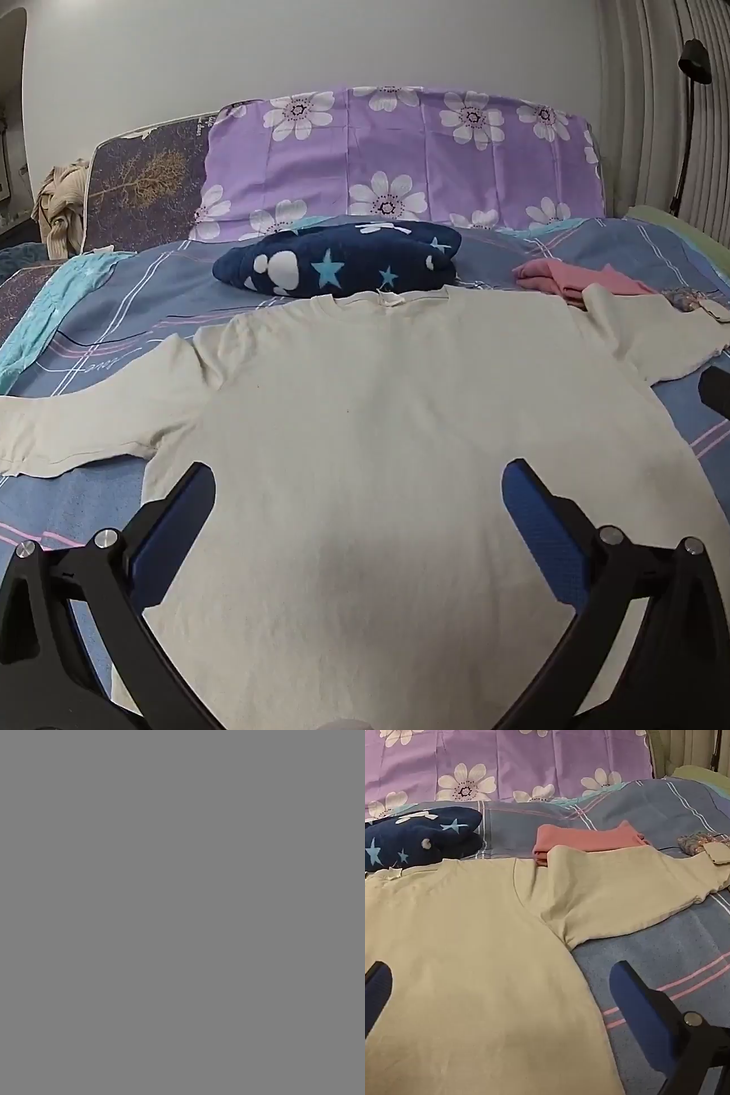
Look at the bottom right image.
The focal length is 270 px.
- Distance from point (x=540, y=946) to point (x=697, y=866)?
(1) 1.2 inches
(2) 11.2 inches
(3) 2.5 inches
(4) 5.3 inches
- 2
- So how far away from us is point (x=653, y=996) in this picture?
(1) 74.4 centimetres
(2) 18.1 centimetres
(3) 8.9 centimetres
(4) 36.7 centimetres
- 3
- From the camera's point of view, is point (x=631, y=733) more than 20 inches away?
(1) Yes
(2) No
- 1
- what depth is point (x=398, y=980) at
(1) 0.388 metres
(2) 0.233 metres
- 2
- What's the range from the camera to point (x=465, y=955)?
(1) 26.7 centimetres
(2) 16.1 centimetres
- 1
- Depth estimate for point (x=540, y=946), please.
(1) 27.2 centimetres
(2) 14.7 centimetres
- 1
